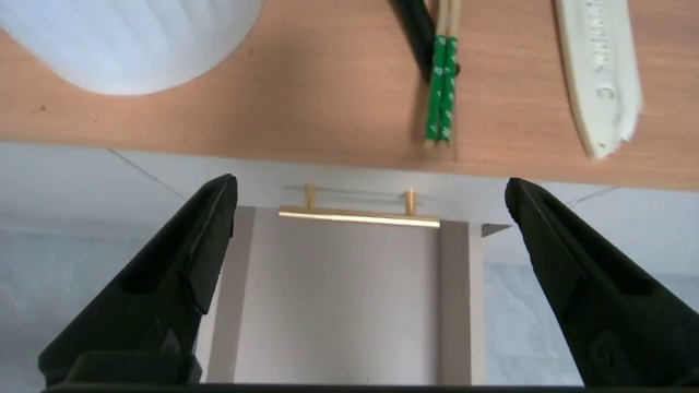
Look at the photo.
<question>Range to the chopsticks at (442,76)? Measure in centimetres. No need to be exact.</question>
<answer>Roughly 22cm from the viewpoint.</answer>
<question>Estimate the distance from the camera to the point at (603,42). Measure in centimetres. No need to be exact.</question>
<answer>Around 24cm.</answer>
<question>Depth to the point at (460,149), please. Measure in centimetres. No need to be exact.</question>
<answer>I'd say 22cm.</answer>
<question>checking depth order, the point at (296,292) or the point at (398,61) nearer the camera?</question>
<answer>Should be the point at (398,61).</answer>
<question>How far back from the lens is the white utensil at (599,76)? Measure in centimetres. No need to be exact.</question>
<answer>It's 24cm away.</answer>
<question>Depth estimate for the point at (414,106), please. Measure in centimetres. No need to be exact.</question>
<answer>About 23cm.</answer>
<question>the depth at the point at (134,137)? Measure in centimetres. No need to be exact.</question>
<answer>21cm or so.</answer>
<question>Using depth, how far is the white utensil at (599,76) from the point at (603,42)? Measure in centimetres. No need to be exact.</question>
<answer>About 3cm.</answer>
